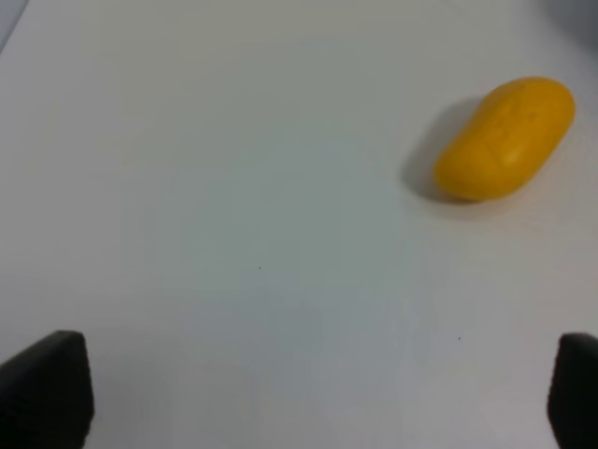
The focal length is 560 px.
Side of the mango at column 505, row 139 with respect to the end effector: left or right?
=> Right.
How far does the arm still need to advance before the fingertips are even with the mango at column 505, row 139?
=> 27 centimeters or so.
